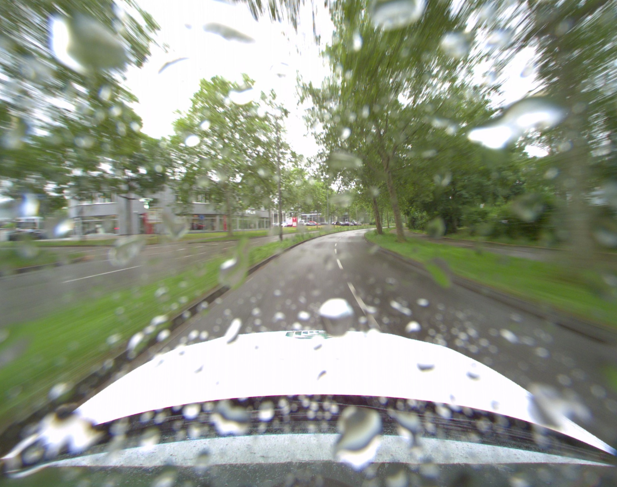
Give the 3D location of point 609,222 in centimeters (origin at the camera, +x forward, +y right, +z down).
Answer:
(1378, 1466, -103)

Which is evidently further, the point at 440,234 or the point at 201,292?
the point at 440,234

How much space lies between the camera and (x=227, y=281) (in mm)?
6870

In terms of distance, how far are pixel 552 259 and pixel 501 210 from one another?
15584 millimetres

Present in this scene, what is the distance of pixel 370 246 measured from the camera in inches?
812

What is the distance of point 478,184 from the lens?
86.6 ft

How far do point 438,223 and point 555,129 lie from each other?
27.9 metres

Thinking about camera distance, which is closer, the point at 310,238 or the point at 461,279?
the point at 461,279

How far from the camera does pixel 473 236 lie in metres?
24.1

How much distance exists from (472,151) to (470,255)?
572cm

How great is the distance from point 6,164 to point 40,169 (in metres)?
11.2

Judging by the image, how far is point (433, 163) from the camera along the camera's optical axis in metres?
17.9

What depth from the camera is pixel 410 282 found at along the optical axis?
751 centimetres

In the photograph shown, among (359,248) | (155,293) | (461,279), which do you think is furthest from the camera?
(359,248)

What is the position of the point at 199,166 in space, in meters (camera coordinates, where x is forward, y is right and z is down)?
(30.41, -12.16, -8.46)

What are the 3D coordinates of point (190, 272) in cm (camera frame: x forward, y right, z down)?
(676, -285, 67)

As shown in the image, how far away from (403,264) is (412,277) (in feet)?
10.3

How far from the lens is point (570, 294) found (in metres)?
5.20

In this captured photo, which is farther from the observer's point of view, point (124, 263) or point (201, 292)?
point (124, 263)

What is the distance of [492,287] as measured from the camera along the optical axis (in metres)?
6.34

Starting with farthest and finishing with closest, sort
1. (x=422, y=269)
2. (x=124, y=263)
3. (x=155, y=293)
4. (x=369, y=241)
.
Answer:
(x=369, y=241), (x=124, y=263), (x=422, y=269), (x=155, y=293)

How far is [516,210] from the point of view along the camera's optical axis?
1791 cm

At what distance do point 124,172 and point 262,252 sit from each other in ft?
92.1
